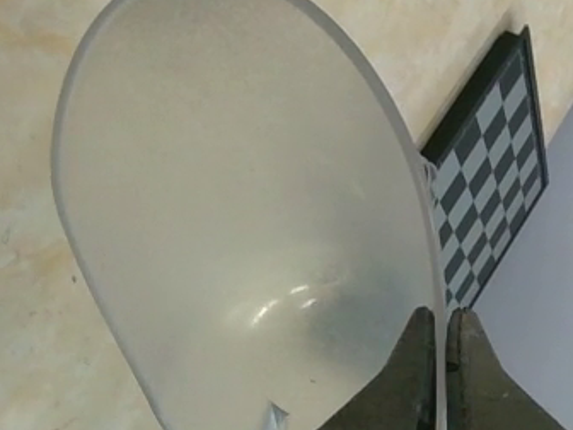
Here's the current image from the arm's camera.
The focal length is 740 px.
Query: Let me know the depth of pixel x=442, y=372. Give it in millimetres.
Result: approx. 111 millimetres
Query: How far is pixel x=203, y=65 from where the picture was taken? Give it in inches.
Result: approx. 6.7 inches
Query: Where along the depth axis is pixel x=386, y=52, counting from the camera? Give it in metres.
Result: approx. 0.489 metres
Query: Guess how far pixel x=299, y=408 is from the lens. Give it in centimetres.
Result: approx. 18.4 centimetres
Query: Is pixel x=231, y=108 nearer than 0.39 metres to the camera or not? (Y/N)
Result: Y
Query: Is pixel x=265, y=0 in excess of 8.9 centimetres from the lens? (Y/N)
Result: Y
